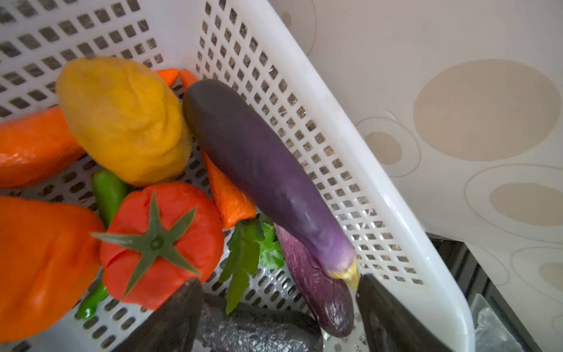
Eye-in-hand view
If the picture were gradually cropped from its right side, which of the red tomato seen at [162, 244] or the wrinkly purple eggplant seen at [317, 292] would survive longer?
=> the red tomato
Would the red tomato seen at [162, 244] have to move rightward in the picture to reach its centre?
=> yes
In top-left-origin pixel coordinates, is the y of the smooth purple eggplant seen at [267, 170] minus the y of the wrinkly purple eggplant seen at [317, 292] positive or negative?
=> negative
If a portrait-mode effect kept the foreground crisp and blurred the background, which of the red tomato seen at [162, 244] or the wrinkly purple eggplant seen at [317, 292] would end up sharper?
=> the red tomato
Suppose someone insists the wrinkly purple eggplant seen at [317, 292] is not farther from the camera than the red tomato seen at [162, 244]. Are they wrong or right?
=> wrong
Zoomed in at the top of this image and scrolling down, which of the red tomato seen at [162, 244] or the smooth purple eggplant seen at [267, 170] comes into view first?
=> the smooth purple eggplant
